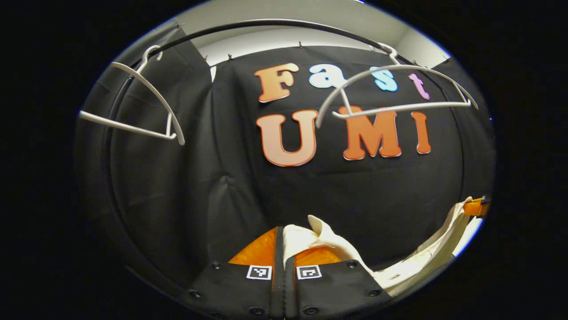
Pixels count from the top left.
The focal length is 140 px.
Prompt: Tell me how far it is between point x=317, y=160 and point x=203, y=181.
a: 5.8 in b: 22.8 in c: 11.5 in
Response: b

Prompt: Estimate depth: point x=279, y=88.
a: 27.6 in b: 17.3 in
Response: a

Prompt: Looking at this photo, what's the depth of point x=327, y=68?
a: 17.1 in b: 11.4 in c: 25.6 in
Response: c

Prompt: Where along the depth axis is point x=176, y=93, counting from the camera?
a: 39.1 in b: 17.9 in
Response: b

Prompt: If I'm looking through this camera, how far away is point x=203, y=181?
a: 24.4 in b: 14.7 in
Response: a

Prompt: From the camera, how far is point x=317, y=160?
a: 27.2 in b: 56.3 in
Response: a

